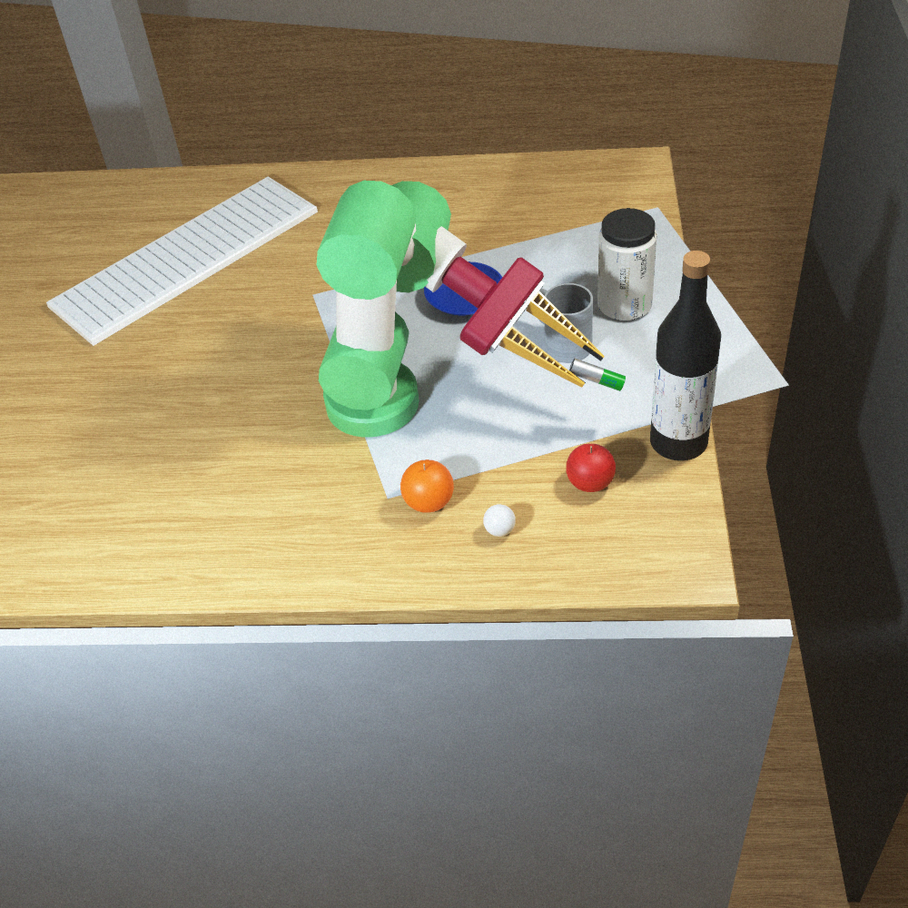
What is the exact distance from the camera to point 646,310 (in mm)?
1761

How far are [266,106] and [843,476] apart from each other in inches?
96.91

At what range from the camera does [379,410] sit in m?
1.628

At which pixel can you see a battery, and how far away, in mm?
[597,374], 1546 mm

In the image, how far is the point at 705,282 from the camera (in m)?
1.395

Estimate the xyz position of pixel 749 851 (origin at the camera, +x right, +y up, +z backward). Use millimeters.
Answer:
(505, -679, -2081)

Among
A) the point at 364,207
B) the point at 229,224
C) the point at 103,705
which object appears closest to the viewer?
the point at 103,705

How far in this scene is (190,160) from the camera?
3.622m

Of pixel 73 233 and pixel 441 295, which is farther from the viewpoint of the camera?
pixel 73 233

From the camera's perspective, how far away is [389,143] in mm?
3610

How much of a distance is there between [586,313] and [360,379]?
32.8 cm

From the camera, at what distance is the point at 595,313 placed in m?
1.782

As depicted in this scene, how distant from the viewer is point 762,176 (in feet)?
11.057

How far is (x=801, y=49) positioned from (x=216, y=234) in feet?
8.047

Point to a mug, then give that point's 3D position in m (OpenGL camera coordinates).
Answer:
(578,315), at (0.170, 0.188, -1.653)

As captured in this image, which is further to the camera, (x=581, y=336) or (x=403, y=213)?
(x=581, y=336)

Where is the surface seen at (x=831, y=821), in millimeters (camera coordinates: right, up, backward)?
(653, -636, -2106)

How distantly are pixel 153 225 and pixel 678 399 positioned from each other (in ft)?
3.193

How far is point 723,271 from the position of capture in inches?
122.49
